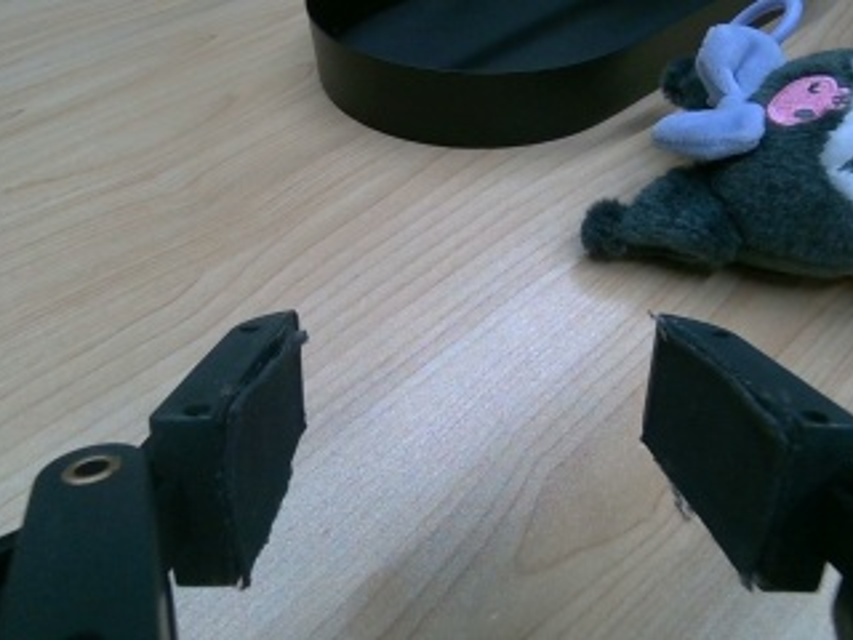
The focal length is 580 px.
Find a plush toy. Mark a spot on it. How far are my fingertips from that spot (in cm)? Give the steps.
Where the fingertips would meet: pixel (473, 353), depth ≈ 11.2 cm
Plush toy: pixel (814, 134), depth ≈ 14.7 cm
Ahead = object depth - fingertip depth = 14.7 - 11.2 = 3.5 cm
Right of the fingertips ≈ 9.1 cm
Down from the fingertips ≈ -5.4 cm
Distance = √(ahead² + right² + down²) = √(3.5² + 9.1² + (-5.4)²) = 11.1 cm
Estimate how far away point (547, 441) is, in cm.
14.3
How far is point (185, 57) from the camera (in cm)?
28.1
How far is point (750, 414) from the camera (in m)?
0.072
